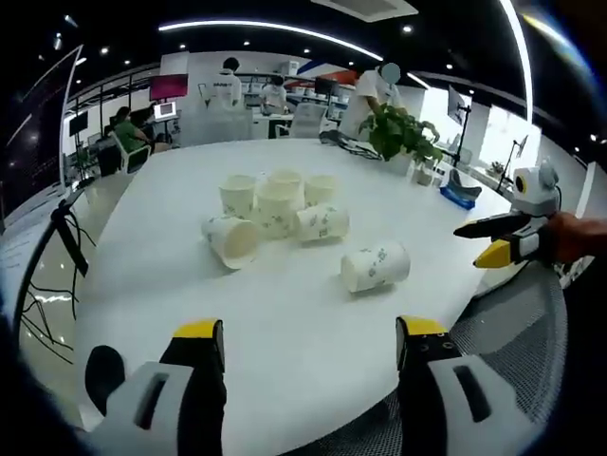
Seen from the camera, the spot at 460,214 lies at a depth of 58.1 centimetres.
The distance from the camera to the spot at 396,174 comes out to 82.4 centimetres.
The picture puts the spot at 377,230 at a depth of 42.0 centimetres.
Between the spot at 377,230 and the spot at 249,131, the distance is 97.0 centimetres.
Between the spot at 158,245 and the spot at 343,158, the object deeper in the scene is the spot at 343,158.
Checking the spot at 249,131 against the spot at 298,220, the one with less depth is the spot at 298,220.
